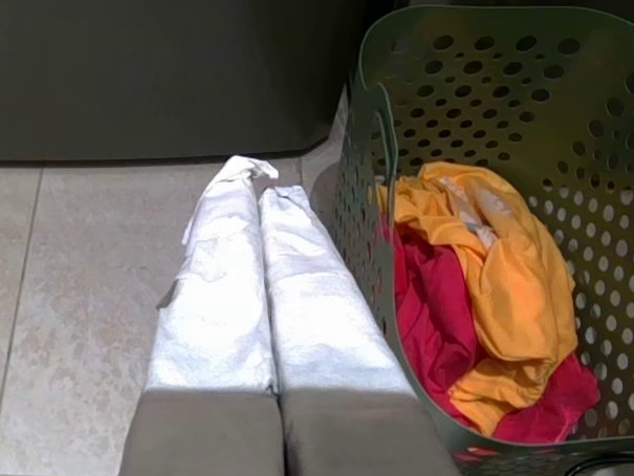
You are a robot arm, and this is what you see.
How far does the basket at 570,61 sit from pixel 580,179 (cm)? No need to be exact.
12
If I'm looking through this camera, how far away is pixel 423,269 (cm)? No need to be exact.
65
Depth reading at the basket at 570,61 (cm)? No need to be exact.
69
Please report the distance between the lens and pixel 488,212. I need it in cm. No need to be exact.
72
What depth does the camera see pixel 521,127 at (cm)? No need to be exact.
76
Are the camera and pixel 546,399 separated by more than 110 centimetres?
no
